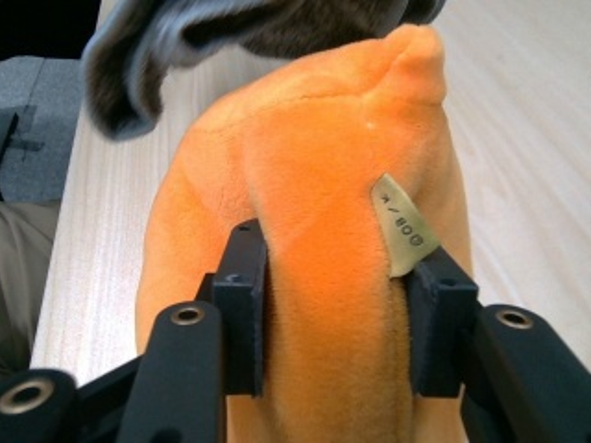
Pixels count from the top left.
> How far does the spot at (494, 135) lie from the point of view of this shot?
Close to 28.3 cm.
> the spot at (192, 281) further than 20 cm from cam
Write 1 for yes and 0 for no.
0
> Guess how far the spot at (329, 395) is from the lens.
It's 8.3 cm away.
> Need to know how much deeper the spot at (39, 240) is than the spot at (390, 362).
Just about 22.4 cm.
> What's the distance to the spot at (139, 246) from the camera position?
Somewhere near 21.0 cm.
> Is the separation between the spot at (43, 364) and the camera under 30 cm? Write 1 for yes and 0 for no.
1
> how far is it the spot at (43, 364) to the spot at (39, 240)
Around 17.2 cm, point to point.
